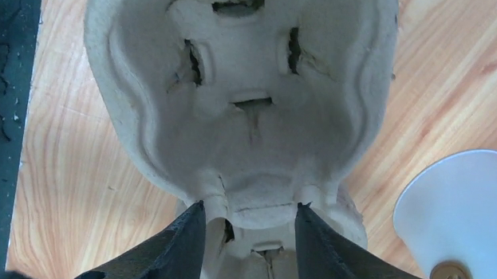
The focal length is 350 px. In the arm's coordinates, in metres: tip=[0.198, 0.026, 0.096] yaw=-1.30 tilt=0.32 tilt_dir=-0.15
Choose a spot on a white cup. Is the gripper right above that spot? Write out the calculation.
White cup: at (479, 216)
Spot straight below the gripper: (248, 205)
Error right in the image ~ 0.153 m
Error up in the image ~ -0.048 m
Image right, in the arm's axes = (cos(yaw), sin(yaw)) = (cos(-1.30), sin(-1.30)) = (0.267, -0.964)
Image up, in the arm's axes = (-sin(yaw), cos(yaw)) = (0.964, 0.267)
Move = error right * image right + error up * image up = 0.153 * (0.267, -0.964) + (-0.048) * (0.964, 0.267) = (-0.005, -0.160) m
Goal = tip + move = (0.198, 0.026) + (-0.005, -0.160) = (0.193, -0.134) m
Length of the move = sqrt((-0.005)**2 + (-0.160)**2) = 0.160 m
Lined up (within 0.02 m)? 0.160 >= 0.02, so no
